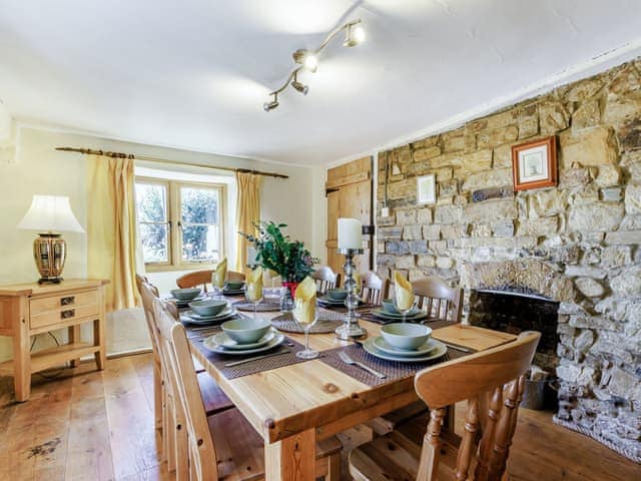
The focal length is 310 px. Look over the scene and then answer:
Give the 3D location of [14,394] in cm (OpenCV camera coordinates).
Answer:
(-230, 116, 236)

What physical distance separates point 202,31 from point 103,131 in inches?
79.3

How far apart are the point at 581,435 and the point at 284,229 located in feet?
11.1

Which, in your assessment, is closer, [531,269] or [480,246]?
[531,269]

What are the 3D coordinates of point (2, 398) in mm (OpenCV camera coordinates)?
(-2335, 1158, 2307)

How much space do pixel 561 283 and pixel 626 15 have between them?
4.59 ft

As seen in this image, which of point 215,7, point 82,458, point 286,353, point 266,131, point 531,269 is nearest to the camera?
point 286,353

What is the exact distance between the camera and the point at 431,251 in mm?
2877

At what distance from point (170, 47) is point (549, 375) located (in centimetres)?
314

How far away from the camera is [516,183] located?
222 cm

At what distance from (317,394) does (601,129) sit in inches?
85.5

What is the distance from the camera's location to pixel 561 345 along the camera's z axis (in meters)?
1.97

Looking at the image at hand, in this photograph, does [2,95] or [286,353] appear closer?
[286,353]

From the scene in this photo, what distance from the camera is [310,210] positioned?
4.38m

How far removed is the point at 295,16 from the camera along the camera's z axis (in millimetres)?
1443

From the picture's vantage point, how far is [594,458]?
166 cm

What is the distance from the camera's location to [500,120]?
2.34 metres

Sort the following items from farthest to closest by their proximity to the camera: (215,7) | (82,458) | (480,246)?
(480,246) > (82,458) > (215,7)

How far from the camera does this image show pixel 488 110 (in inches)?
95.0

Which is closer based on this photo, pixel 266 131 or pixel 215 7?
pixel 215 7

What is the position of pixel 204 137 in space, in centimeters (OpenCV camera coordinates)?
(-116, -103, 316)

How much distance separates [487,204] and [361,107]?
123 centimetres

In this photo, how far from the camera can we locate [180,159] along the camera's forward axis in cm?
346
